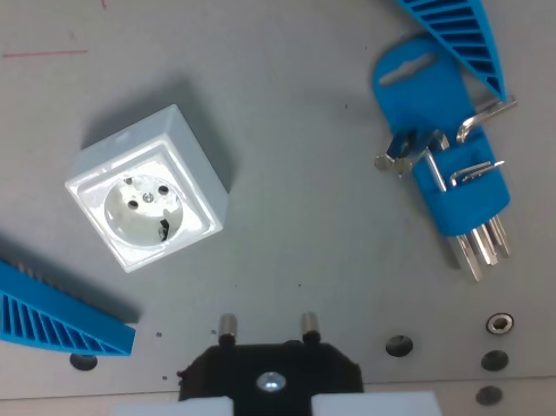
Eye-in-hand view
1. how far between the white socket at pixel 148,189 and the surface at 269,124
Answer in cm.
7.7 cm
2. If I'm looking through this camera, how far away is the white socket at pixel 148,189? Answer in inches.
14.4 in
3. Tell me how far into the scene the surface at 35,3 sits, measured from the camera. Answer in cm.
35.6 cm
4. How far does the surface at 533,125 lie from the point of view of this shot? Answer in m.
0.394 m
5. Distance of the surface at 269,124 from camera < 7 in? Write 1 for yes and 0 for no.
0
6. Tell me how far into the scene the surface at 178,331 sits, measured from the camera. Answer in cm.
45.1 cm
